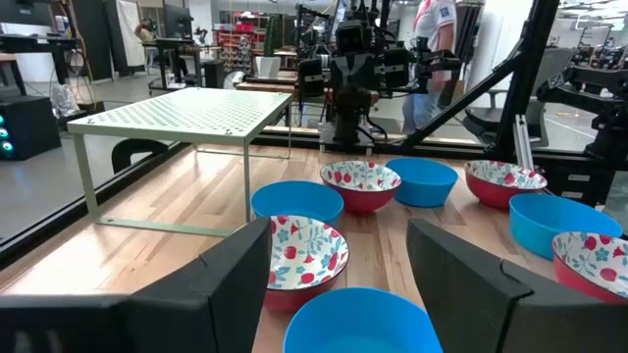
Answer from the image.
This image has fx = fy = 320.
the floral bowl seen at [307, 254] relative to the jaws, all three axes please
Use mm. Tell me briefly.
Travel 21 mm to the left, 140 mm down and 202 mm forward.
